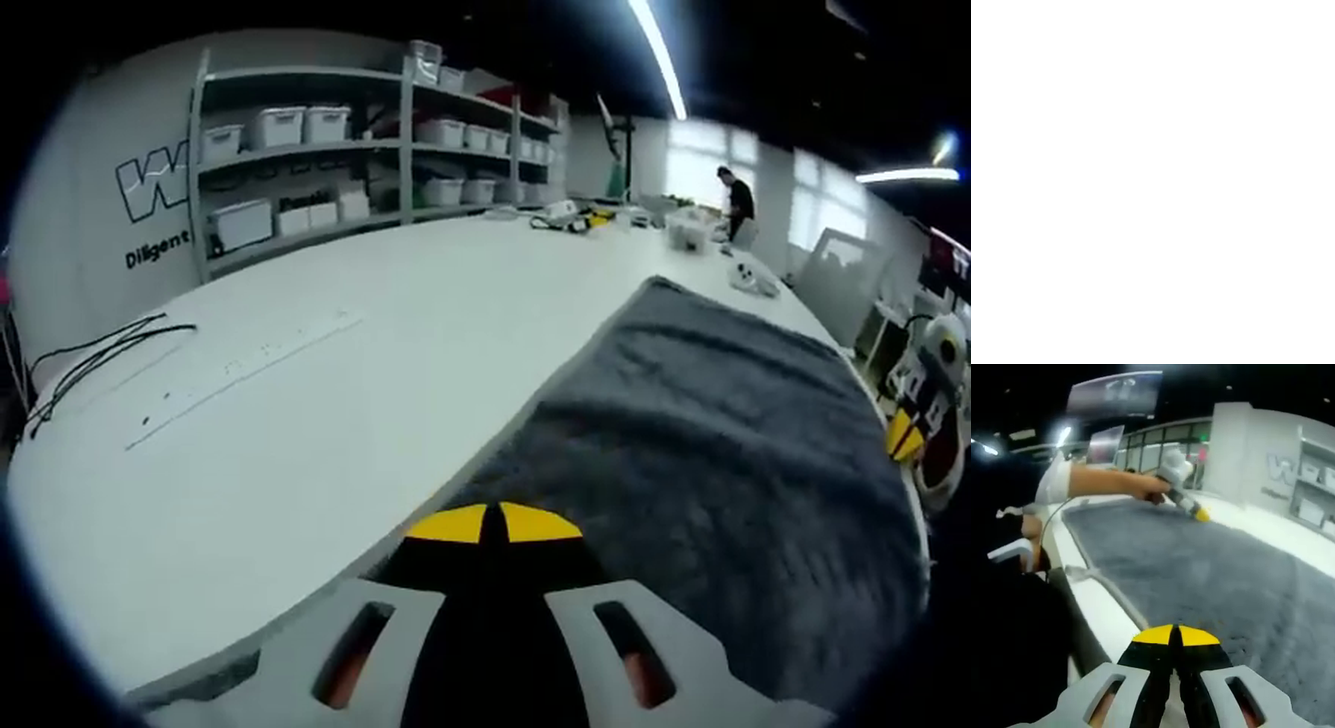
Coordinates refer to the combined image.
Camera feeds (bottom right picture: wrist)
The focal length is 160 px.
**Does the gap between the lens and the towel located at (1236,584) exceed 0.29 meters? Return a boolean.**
false

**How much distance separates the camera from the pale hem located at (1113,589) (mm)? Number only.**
153

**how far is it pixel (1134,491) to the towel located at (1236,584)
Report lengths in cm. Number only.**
28.2

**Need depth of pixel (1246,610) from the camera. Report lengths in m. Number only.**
0.128

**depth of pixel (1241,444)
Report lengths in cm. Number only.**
199.4

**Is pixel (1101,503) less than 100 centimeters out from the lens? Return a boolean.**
true

